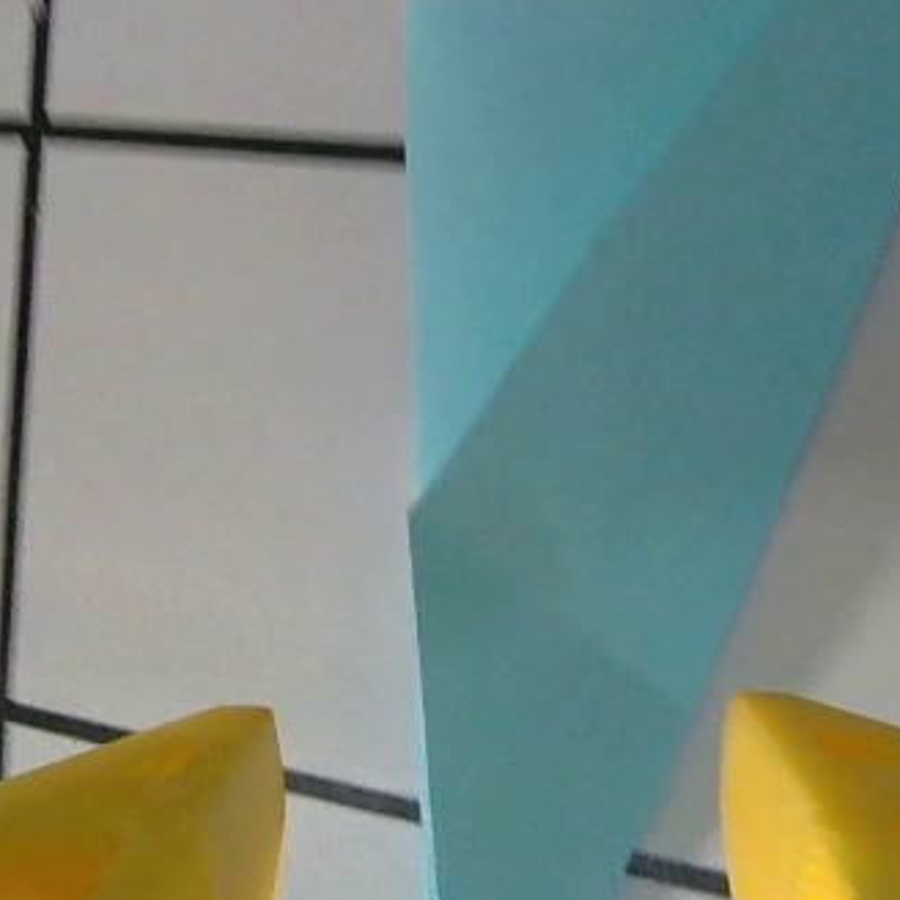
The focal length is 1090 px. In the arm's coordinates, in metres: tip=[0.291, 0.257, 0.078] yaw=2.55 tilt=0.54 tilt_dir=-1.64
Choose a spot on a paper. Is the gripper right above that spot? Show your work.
Paper: pixel (657, 168)
Going straight down, the gripper lands at: (614, 605)
Offset right in the image ≈ 0.007 m
Offset up in the image ≈ 0.061 m
Image right, in the arm's axes = (cos(yaw), sin(yaw)) = (cos(2.55), sin(2.55)) = (-0.830, 0.558)
Image up, in the arm's axes = (-sin(yaw), cos(yaw)) = (-0.558, -0.830)
Move = offset right × image right + offset up × image up = 0.007 × (-0.830, 0.558) + 0.061 × (-0.558, -0.830) = (-0.040, -0.047) m
New position = tip + move = (0.291, 0.257) + (-0.040, -0.047) = (0.251, 0.210) m
Distance to move = √((-0.040)² + (-0.047)²) = 0.062 m
Lined up (within 0.02 m)? 0.062 ≥ 0.02, so no
